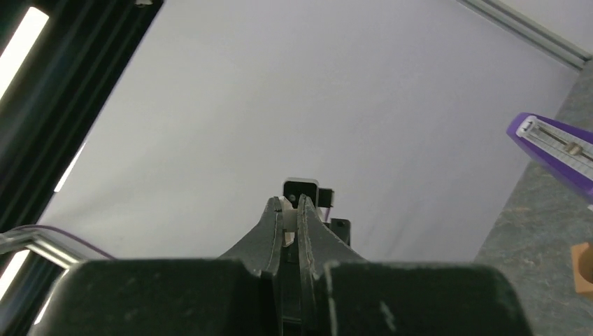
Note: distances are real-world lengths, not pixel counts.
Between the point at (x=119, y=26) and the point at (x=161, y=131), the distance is 202.6 centimetres.
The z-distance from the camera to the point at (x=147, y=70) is 72.1 centimetres.
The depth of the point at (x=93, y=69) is 222.5 centimetres.
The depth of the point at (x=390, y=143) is 72.4 centimetres.
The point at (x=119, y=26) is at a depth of 221.6 centimetres.
